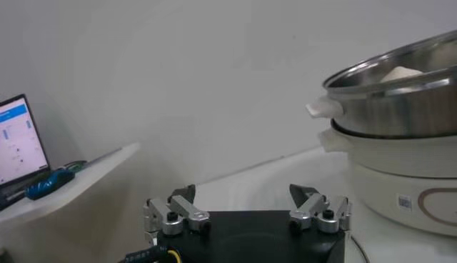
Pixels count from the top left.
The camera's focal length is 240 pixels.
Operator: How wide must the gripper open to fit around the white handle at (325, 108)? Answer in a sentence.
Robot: To grasp the white handle at (325, 108), the gripper must open about 4.6 cm.
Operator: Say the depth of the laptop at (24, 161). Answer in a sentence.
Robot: The depth of the laptop at (24, 161) is 68.0 cm.
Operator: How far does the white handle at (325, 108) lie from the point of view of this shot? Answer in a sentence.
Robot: The white handle at (325, 108) has a depth from the camera of 35.6 cm.
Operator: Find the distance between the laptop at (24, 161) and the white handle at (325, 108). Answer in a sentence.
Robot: Measured point to point, the laptop at (24, 161) and the white handle at (325, 108) are 82.5 cm apart.
